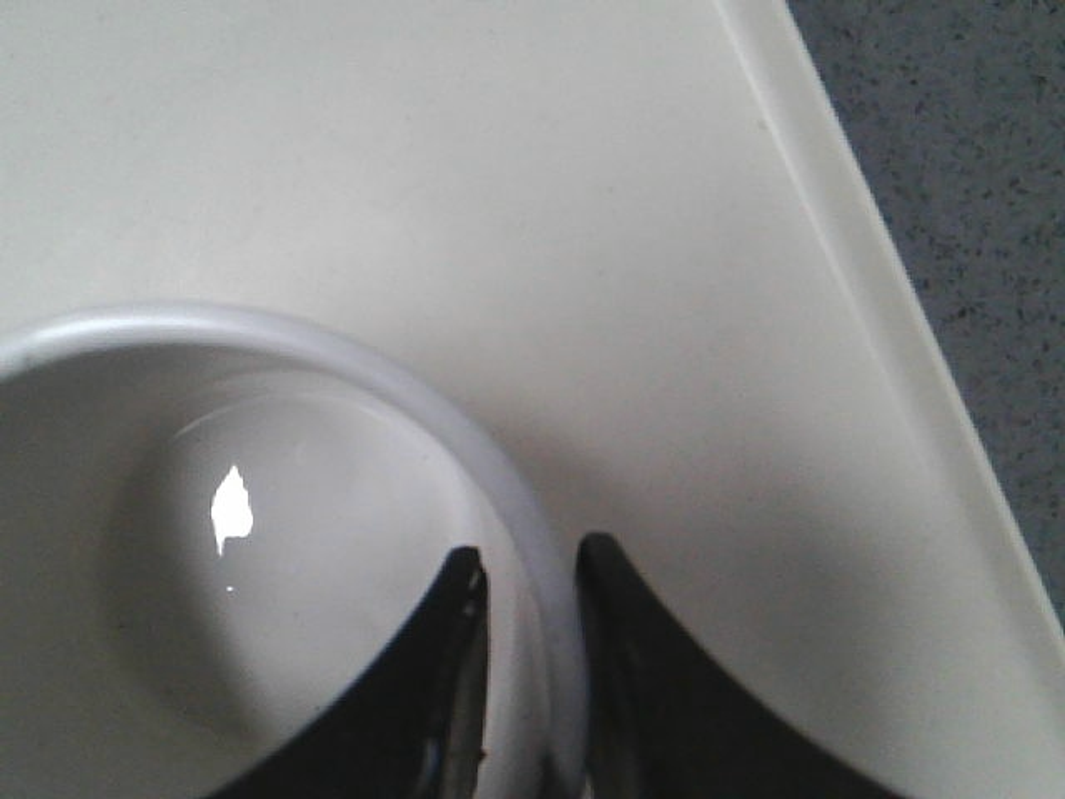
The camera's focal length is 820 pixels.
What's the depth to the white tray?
192 mm
